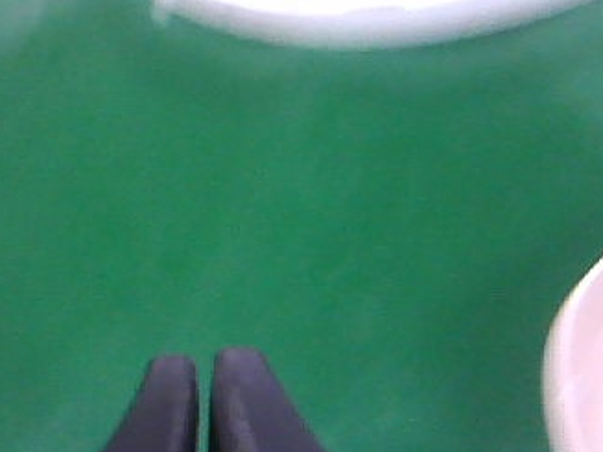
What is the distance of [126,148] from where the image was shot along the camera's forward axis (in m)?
0.564

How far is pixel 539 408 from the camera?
1.406ft

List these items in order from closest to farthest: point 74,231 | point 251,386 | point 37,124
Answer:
point 251,386 → point 74,231 → point 37,124

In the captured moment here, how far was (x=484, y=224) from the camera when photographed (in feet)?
1.578

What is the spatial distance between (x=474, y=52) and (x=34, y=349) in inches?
11.95

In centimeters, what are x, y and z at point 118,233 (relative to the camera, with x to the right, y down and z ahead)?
(-10.9, 0.5, 53.5)

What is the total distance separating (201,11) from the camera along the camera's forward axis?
0.600 metres

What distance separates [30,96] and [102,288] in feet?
0.547

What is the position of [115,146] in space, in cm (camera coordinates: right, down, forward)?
(-11.8, -5.0, 56.7)

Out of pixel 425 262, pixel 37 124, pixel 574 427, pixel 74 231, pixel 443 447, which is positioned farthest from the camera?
pixel 37 124

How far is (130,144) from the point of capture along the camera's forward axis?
1.855 ft

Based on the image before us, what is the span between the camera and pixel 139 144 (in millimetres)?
563

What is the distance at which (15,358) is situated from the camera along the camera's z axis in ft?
1.675

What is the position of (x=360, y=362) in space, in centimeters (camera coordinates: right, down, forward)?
(2.8, 6.7, 45.9)

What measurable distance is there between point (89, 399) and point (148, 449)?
41.7 centimetres

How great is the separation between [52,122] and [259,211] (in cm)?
16.8

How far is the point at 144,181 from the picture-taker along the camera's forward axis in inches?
21.61

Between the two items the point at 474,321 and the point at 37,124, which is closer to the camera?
the point at 474,321

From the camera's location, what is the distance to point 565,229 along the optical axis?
0.469 m

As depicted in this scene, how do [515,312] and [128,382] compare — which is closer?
[515,312]

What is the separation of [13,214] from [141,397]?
492 millimetres

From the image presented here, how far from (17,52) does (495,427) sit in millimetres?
410

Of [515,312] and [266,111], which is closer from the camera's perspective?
[515,312]
